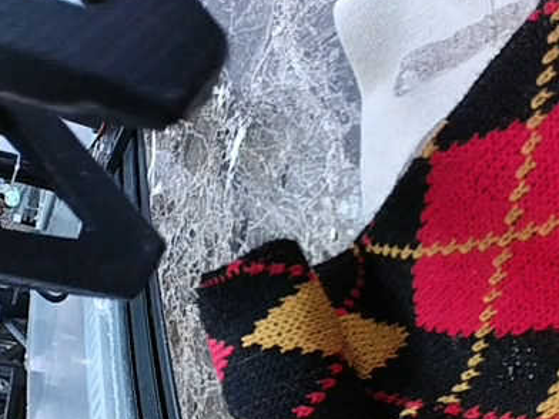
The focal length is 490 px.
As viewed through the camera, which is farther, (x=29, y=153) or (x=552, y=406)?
(x=29, y=153)

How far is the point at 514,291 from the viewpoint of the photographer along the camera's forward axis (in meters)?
0.07

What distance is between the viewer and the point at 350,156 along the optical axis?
13.3 cm

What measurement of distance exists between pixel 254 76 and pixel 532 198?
155mm

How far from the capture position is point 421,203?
8.0cm

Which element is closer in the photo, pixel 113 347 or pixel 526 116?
pixel 526 116

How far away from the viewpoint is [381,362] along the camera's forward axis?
0.310 ft

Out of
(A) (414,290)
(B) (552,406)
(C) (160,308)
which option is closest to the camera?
(B) (552,406)

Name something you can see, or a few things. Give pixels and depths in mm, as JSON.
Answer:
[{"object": "cream sock", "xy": [445, 14], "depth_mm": 110}]

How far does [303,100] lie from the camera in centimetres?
16.2

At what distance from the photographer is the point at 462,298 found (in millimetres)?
76

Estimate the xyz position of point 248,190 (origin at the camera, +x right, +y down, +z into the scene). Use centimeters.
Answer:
(-1.1, -0.7, 17.7)

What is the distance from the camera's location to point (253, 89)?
19.9 cm

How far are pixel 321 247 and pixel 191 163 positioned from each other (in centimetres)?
12.0

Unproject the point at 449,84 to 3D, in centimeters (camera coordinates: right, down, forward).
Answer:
(3.8, -2.9, 10.5)

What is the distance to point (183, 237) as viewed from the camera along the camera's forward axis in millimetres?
220

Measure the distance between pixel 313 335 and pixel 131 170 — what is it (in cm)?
27.3

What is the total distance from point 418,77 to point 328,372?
7.2 centimetres
